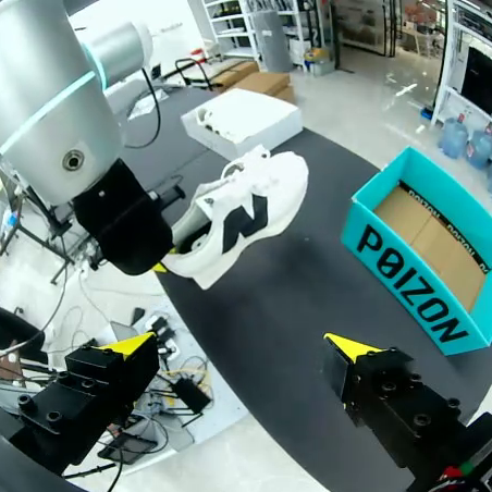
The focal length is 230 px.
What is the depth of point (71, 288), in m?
1.688
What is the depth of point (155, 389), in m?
1.030
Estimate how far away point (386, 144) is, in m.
1.645
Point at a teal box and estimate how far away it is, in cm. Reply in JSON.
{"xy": [429, 305], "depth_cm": 32.9}
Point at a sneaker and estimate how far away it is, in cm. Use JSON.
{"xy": [241, 209], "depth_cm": 32.5}
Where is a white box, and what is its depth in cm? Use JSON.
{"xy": [243, 119], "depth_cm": 71.2}
